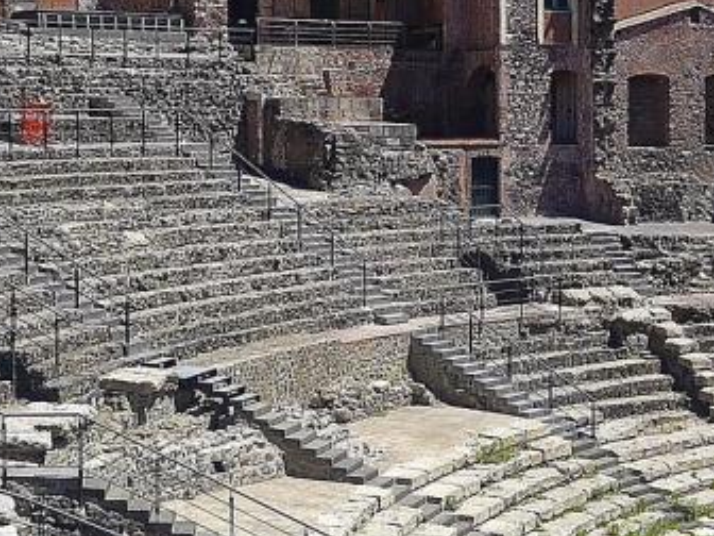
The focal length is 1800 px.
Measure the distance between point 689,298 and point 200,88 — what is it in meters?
10.1

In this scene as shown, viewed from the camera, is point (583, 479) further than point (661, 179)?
No

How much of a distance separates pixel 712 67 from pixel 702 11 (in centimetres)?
118

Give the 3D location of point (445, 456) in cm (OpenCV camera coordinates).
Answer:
(116, 245, 2367)

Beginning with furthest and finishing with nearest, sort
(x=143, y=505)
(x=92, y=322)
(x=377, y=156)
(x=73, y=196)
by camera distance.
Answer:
(x=377, y=156), (x=73, y=196), (x=92, y=322), (x=143, y=505)

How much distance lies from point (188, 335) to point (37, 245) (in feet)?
8.28

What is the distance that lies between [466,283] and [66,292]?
8.06 metres

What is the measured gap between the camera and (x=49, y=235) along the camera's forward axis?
26066 millimetres

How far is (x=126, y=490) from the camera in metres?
19.1

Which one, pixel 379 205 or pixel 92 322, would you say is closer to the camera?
pixel 92 322

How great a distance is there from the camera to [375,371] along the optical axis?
88.0 feet

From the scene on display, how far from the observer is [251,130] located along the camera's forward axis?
3491 centimetres

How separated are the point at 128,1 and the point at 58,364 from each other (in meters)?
18.8

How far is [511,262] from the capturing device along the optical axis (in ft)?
103

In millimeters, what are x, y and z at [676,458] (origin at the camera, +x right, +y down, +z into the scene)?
(4655, 2799, 26059)

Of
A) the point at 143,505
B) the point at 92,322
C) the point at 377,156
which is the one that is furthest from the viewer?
the point at 377,156

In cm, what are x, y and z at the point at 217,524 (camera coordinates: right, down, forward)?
(-145, 272, 1974)

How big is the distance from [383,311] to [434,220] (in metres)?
4.32

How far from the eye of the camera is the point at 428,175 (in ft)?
114

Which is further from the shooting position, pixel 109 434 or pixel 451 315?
pixel 451 315

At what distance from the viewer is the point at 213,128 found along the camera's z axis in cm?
3461

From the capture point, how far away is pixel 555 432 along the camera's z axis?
83.8 feet

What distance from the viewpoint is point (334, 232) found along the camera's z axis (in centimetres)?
3032
